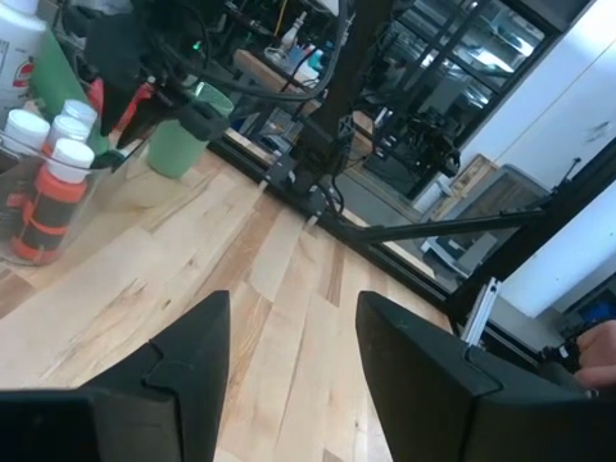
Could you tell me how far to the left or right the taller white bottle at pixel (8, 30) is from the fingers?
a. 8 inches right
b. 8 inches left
b
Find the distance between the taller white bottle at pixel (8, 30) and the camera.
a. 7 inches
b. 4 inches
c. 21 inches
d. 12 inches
d
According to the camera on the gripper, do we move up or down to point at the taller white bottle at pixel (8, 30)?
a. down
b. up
b
